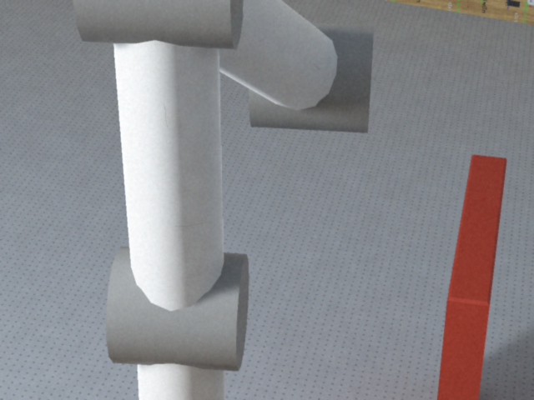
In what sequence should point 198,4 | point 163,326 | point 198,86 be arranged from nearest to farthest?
point 198,4 → point 198,86 → point 163,326

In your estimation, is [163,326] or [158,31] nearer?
[158,31]

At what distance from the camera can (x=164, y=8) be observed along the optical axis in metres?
0.691

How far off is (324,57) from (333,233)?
198.4 cm

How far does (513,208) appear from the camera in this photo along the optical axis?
295.9 cm

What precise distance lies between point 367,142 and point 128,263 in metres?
2.422

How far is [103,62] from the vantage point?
143.76 inches

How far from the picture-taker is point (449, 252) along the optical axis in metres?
2.790

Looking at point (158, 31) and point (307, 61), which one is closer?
point (158, 31)

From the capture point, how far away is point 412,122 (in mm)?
3343

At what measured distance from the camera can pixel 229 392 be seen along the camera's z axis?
2.364m

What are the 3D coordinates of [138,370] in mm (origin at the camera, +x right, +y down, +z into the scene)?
(-89, 119, 889)

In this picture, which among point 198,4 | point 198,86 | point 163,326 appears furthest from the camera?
point 163,326

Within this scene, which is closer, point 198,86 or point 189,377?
point 198,86

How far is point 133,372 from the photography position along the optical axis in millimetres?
2412

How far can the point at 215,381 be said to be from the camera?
0.881m

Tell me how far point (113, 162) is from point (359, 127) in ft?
7.389

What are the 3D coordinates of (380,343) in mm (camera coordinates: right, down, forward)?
(224, 283, 2499)

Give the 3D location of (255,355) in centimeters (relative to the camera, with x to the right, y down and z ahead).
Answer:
(-2.2, 30.1, 246.2)

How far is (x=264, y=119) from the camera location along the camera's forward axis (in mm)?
926

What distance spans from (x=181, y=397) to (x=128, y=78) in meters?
0.246

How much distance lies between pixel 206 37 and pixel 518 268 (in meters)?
2.126
